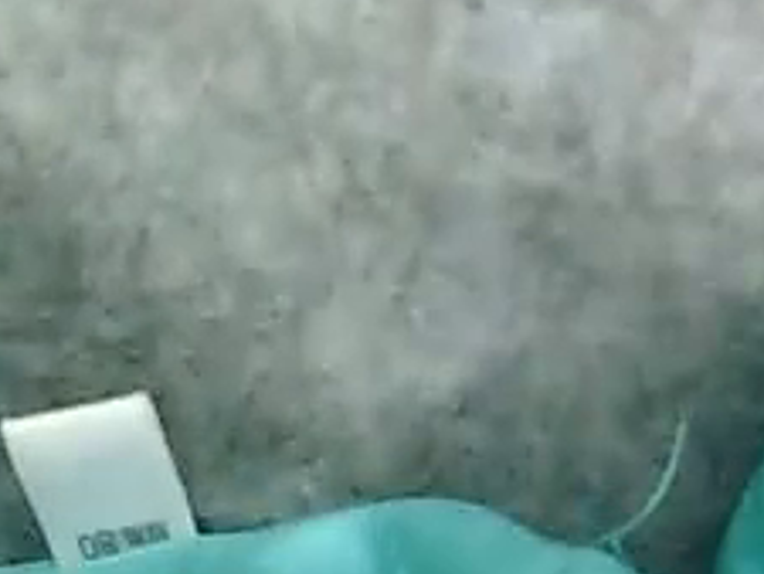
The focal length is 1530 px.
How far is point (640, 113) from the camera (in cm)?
11.3
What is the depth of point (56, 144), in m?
0.12
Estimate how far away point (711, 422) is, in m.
0.13
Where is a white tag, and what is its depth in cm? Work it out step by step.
Location: (100, 473)
Edges: (28, 497), (173, 458)
Span in the image = √((173 - 28)² + (497 - 458)²) = 150 px
Physical span ≈ 1.4 cm
Distance = focal length · physical span / span in the image = 1530 · 1.4 / 150 = 14.3 cm
